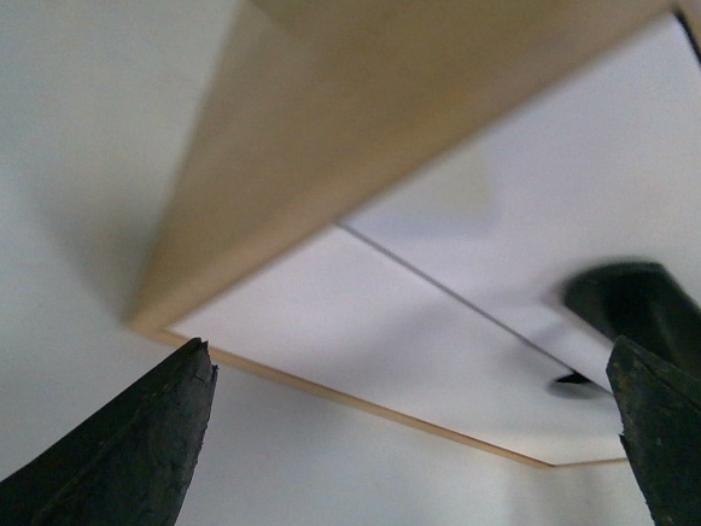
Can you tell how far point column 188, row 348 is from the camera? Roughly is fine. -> 93 millimetres
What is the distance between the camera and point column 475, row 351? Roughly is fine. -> 185 millimetres
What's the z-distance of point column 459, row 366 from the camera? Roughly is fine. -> 201 millimetres
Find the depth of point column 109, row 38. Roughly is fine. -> 258 millimetres
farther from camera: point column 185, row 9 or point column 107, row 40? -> point column 185, row 9
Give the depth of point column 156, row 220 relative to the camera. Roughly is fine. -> 232 millimetres
